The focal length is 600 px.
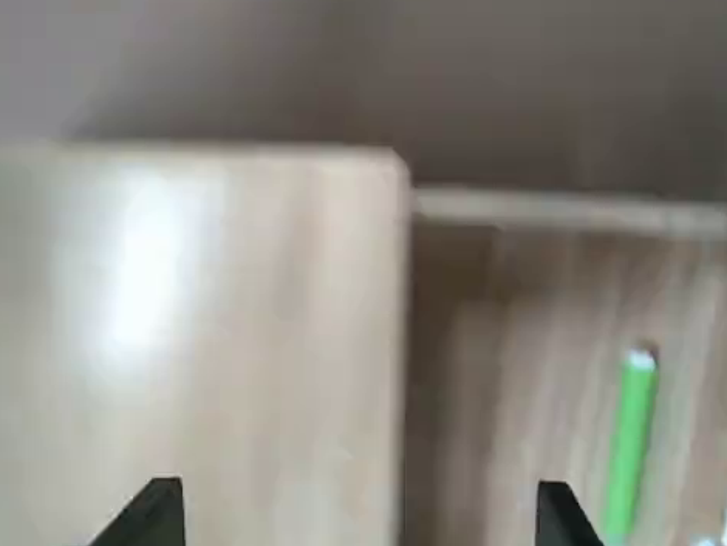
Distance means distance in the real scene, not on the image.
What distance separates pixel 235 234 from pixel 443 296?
16.7 cm

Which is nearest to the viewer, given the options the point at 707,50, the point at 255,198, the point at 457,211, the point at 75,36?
the point at 255,198

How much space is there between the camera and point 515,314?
1.194 feet

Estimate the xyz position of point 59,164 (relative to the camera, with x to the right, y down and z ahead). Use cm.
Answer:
(-11.8, -4.2, 24.0)

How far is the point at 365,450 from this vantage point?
0.786 feet

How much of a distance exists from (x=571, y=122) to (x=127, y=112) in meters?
0.300

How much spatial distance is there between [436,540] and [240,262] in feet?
0.850

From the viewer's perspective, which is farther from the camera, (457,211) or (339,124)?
(339,124)

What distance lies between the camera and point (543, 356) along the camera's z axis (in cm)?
36.6

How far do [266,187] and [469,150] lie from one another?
20.3 cm

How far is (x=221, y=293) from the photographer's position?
240 millimetres

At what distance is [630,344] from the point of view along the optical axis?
0.356 m

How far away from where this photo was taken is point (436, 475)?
1.267 feet

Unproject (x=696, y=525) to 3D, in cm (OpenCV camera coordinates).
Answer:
(18.6, 14.1, 31.9)

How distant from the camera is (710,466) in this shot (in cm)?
31.2

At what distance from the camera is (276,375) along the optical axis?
0.793 feet

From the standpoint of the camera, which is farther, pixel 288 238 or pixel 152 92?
pixel 152 92

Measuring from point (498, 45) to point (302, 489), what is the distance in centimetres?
29.5

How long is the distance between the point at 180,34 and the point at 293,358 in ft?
0.909

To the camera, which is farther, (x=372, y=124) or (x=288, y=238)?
(x=372, y=124)

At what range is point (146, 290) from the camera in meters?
0.245

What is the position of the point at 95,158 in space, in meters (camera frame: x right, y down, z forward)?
(-0.103, -0.044, 0.238)

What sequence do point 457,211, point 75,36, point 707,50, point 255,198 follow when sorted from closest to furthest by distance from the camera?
point 255,198, point 457,211, point 707,50, point 75,36
